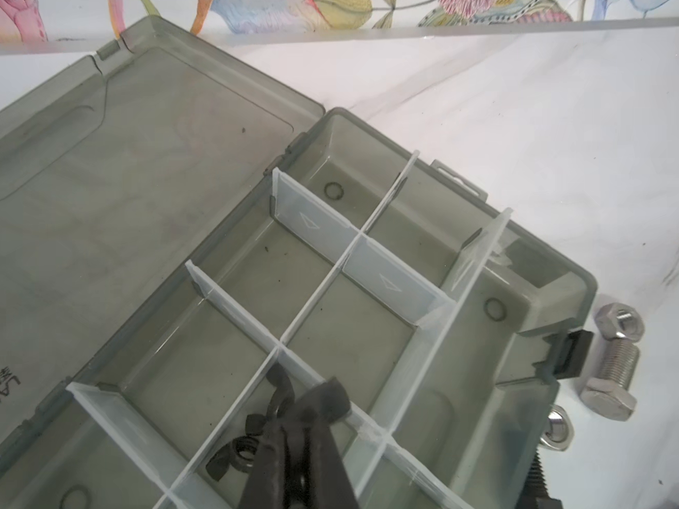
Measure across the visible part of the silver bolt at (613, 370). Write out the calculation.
Real span: about 7.6 cm
Edge pixels: (605, 417), (625, 304)
Span in pixels = sqrt((625 - 605)^2 + (417 - 304)^2) = 115 px
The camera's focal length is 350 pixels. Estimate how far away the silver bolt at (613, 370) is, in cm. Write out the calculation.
Distance = focal length * real span / span in pixels = 350 * 7.6 / 115 = 23.1 cm
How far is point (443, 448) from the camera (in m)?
0.21
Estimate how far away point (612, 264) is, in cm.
27.0
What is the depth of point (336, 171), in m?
0.28
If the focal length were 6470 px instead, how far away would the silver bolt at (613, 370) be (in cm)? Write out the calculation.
Distance = focal length * real span / span in pixels = 6470 * 7.6 / 115 = 427.6 cm
